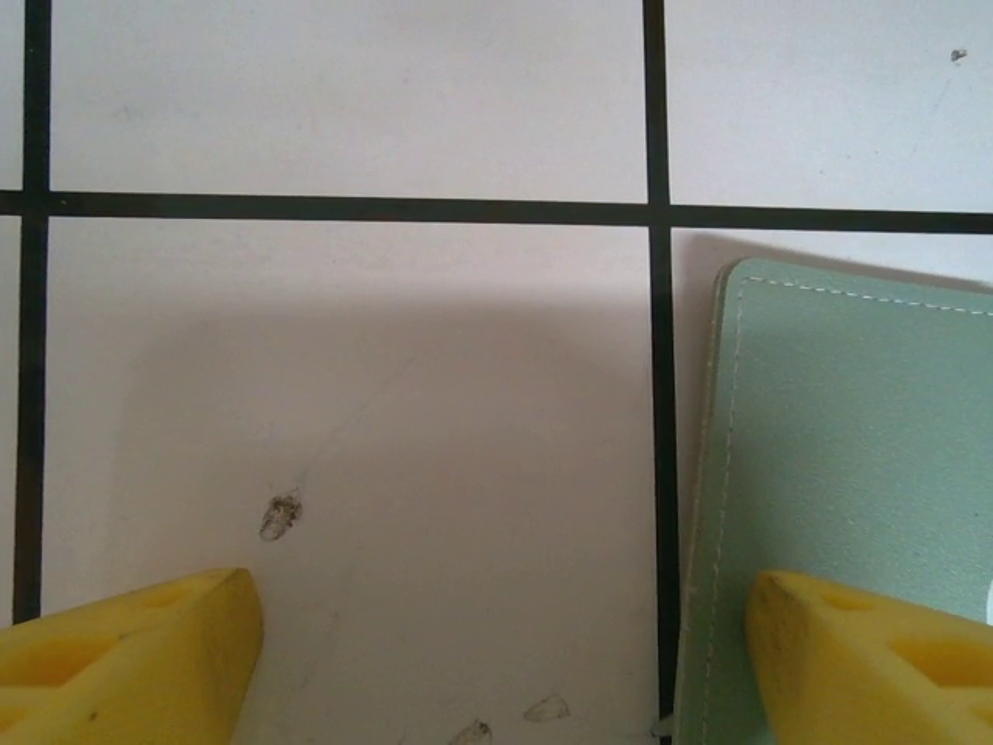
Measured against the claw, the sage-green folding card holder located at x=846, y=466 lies right.
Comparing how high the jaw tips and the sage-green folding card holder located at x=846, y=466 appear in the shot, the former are lower.
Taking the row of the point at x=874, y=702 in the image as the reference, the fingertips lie above it.
